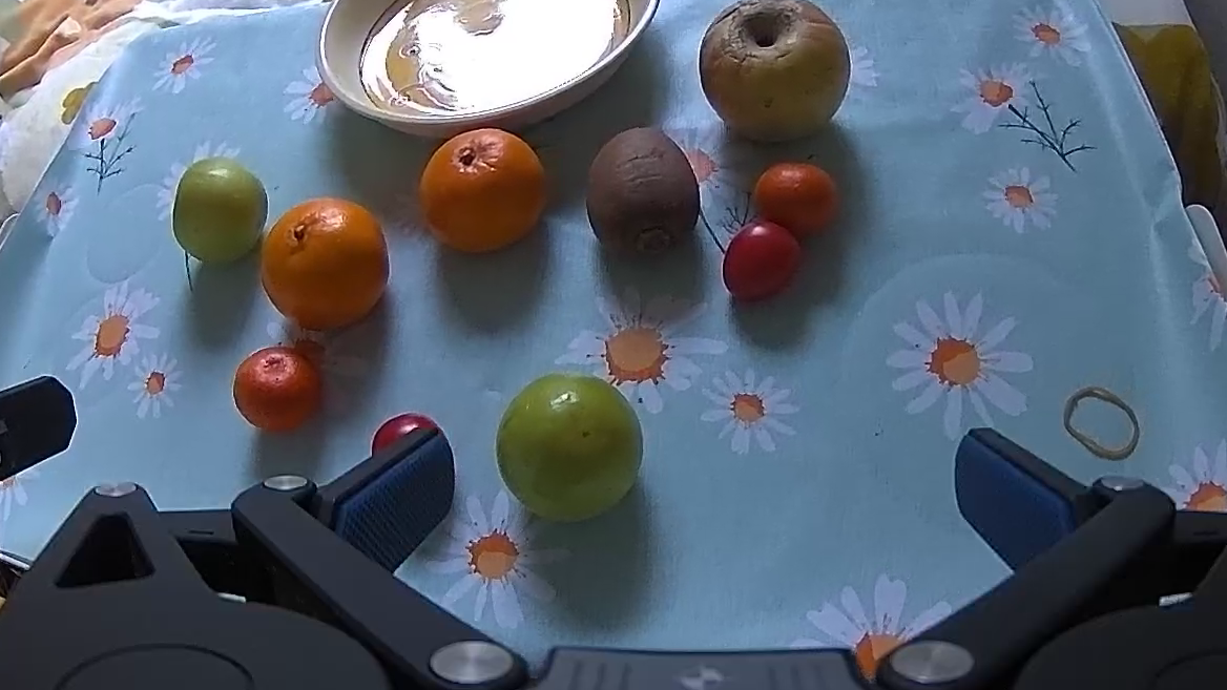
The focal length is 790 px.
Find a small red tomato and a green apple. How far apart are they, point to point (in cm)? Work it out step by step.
Small red tomato: at (762, 260), depth ~ 32.4 cm
Green apple: at (569, 440), depth ~ 25.7 cm
Gap across the image ~ 9.2 cm
Depth gap = 32.4 - 25.7 = 6.7 cm
Straight-line distance = sqrt(gap across the image**2 + depth gap**2) = sqrt(9.2**2 + 6.7**2) = 11.4 cm
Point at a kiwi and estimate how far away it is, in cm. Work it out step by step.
Pixel: (645, 193)
Edge pixels: (587, 191), (698, 191)
Span in pixels = 698 - 587 = 111 px
Physical span ~ 4.8 cm
Depth = focal length * physical span / span in pixels = 790 * 4.8 / 111 = 34.2 cm
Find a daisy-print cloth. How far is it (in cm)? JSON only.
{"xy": [1006, 260], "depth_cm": 34.5}
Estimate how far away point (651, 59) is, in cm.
42.6
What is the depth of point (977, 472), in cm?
12.2
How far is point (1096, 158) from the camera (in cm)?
38.0
